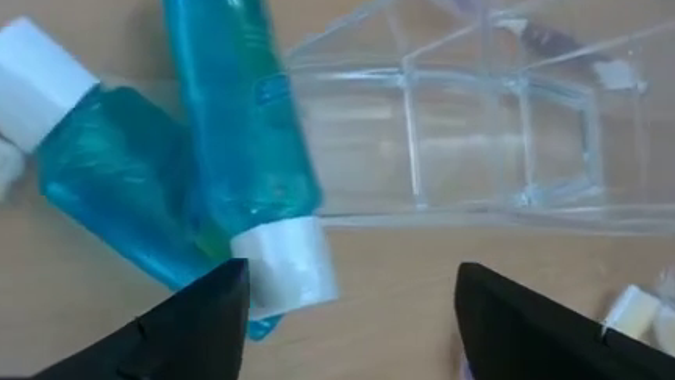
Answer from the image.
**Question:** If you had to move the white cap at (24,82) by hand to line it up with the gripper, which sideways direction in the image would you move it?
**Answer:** Right

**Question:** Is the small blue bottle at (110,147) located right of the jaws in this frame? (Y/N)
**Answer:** N

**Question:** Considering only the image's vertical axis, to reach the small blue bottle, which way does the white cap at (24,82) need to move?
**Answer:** Down

